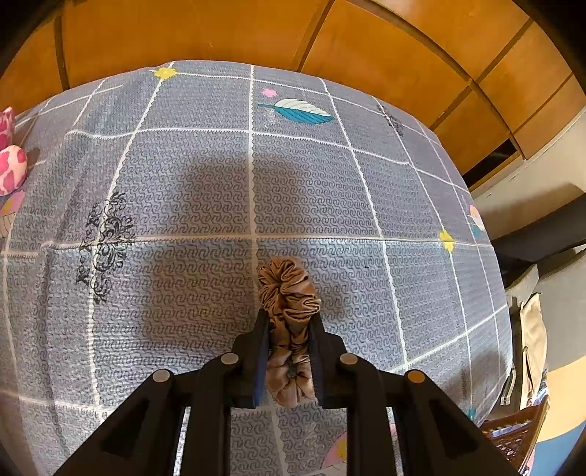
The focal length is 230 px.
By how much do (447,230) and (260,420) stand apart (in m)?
0.257

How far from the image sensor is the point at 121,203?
0.116 m

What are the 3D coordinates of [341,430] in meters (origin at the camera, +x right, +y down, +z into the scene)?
(0.034, 0.109, 0.107)

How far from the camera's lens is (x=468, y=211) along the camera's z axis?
25.8 centimetres

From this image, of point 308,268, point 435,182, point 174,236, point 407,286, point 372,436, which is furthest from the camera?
point 435,182

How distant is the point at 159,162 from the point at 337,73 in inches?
12.58

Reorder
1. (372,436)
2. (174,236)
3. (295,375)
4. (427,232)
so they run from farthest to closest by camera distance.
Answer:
(427,232), (174,236), (295,375), (372,436)

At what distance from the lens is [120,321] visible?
94 millimetres

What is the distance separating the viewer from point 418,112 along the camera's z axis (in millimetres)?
355

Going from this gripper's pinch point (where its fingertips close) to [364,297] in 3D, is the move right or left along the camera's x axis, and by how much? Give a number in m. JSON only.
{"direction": "right", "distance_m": 0.051}

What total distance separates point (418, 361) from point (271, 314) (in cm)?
12.7

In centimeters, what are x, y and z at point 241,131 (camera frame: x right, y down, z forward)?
(-3.9, -10.4, 16.6)

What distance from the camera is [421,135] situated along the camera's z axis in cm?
29.4

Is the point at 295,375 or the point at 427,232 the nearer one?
the point at 295,375

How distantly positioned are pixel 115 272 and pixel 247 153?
0.126 metres

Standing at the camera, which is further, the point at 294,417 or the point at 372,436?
the point at 294,417

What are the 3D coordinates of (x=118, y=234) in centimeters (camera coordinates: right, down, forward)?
(-10.4, -1.3, 10.9)

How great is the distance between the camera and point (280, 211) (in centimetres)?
15.1

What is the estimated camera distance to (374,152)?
0.703 ft

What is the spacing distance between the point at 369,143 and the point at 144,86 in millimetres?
256

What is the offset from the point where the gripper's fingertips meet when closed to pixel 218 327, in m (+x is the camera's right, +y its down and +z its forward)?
(-0.038, 0.002, -0.016)

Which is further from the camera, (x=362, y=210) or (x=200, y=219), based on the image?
(x=362, y=210)

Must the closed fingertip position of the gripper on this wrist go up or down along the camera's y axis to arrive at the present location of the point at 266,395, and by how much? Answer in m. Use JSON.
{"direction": "down", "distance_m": 0.040}

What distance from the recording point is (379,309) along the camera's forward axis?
0.147m

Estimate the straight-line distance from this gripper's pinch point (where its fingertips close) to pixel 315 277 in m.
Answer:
0.030

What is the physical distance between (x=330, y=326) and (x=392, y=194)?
0.469ft

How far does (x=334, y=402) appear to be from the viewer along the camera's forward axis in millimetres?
63
